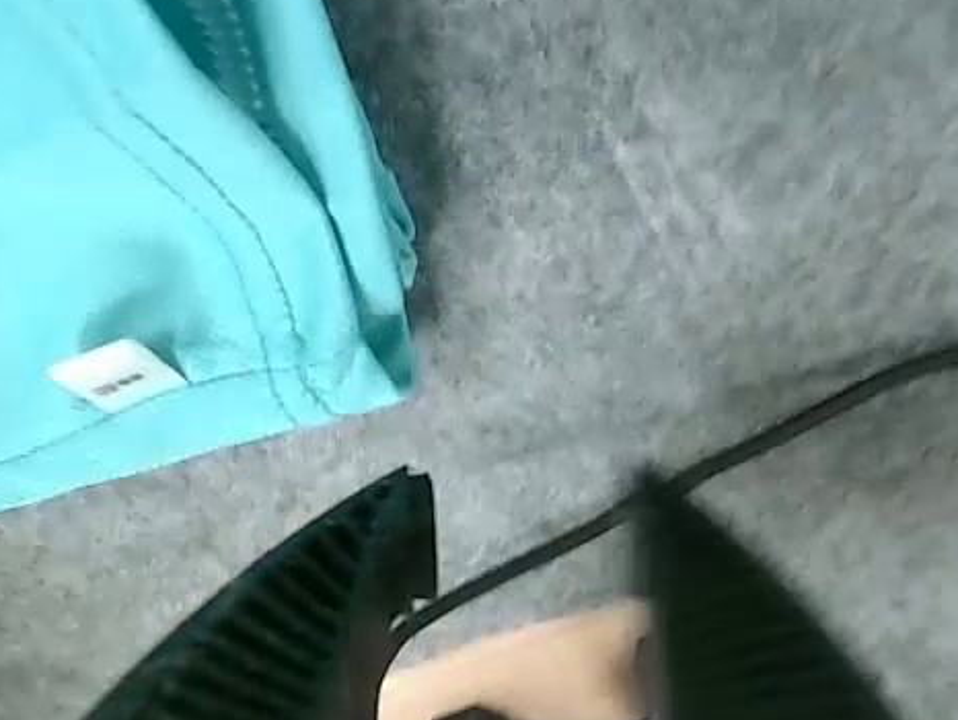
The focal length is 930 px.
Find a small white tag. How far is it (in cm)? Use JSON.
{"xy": [116, 379], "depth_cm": 16.4}
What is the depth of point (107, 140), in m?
0.143
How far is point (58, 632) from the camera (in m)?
0.212
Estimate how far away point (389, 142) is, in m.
0.156
